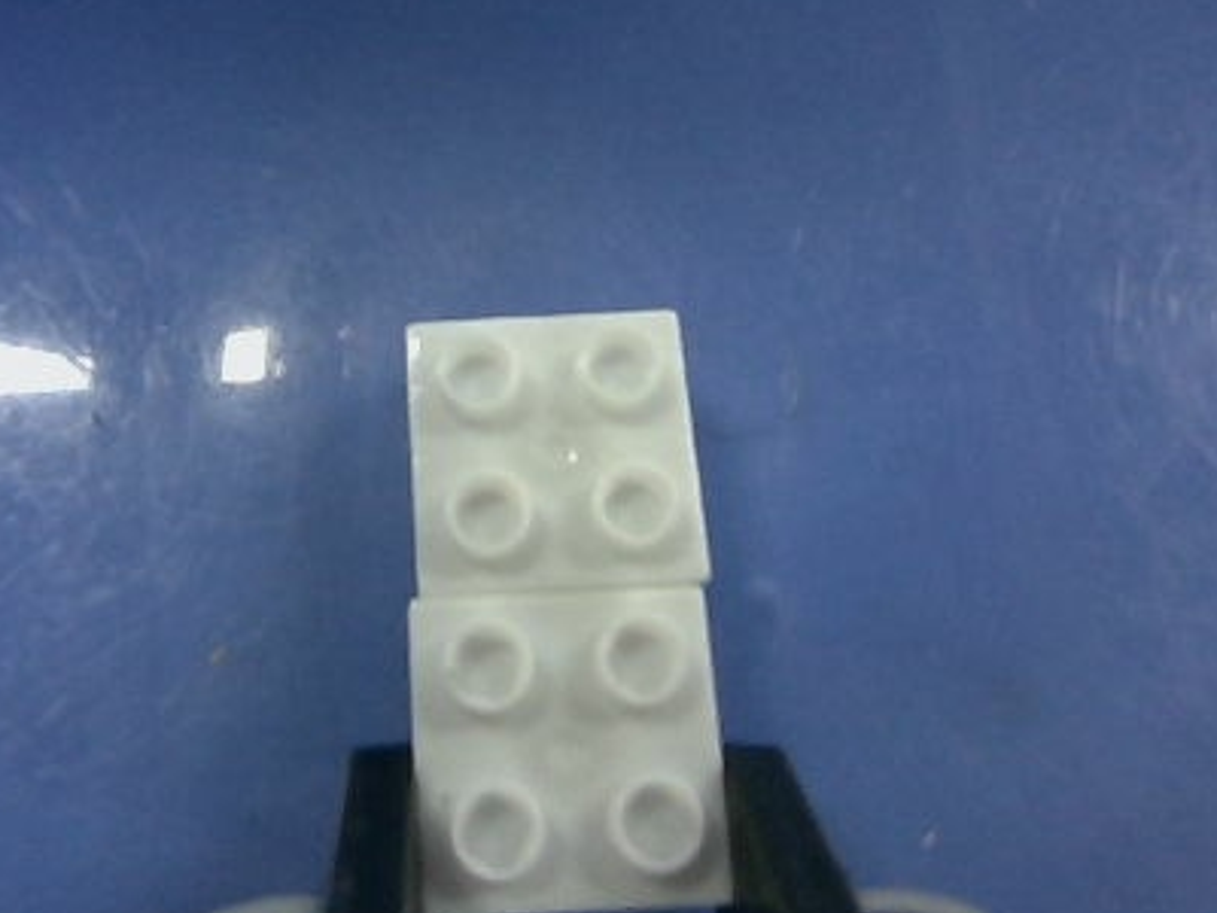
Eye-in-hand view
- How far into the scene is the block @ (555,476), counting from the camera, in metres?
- Roughly 0.158 metres from the viewpoint.
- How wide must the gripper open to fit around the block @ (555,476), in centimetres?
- I'd put it at 3.2 centimetres.
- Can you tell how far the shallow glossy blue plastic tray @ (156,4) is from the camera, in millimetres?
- Around 205 millimetres.
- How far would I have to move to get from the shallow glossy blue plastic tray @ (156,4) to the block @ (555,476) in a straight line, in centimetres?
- Roughly 9.6 centimetres.
